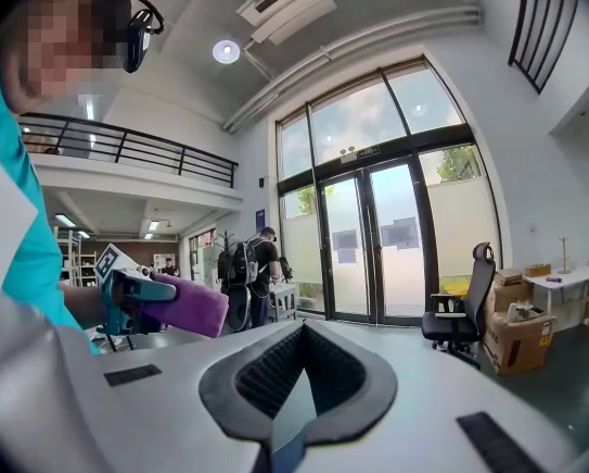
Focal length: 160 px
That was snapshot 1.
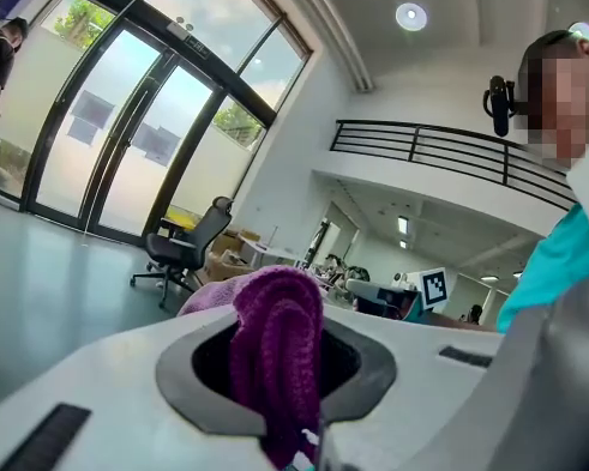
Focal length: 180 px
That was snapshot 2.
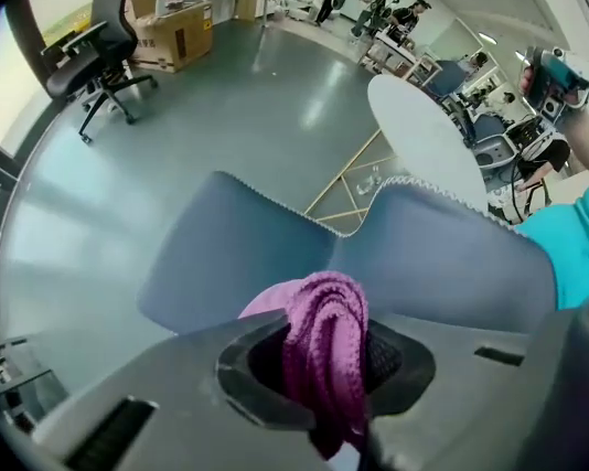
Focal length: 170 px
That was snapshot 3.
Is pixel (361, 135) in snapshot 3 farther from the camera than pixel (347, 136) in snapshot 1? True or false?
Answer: false
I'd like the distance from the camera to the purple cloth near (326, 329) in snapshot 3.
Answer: approx. 8 cm
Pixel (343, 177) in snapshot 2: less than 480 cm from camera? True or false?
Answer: true
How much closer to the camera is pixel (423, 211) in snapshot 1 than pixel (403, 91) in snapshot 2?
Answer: 98 cm
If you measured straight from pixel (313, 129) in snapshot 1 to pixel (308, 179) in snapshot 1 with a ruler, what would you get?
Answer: approx. 125 cm
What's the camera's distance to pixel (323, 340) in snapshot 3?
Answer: approx. 8 cm
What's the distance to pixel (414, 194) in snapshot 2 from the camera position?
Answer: approx. 254 cm
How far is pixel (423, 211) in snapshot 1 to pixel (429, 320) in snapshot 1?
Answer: approx. 146 cm
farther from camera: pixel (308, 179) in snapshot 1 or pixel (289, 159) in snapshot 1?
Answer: pixel (289, 159) in snapshot 1
